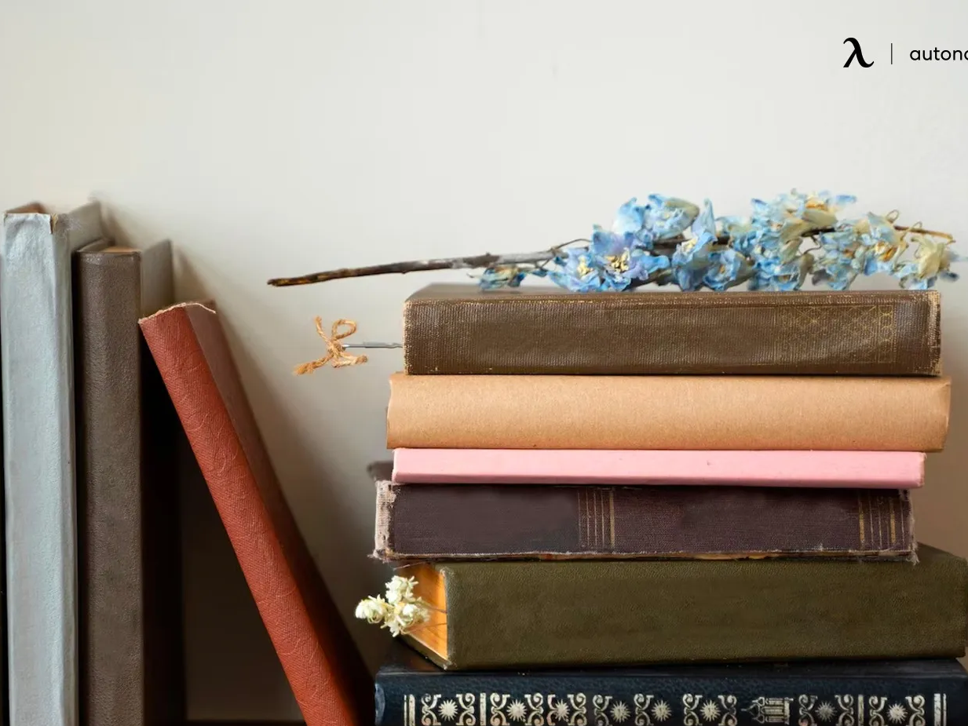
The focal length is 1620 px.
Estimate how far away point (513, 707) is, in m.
0.549
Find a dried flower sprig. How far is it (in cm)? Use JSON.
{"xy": [715, 250], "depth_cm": 59.5}
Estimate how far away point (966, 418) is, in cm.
67.4
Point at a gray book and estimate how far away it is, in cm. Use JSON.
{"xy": [42, 489], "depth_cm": 56.1}
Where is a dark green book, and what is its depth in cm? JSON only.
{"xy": [688, 613], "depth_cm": 55.1}
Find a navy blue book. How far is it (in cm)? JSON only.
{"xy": [684, 705], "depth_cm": 54.7}
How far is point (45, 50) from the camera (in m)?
0.668
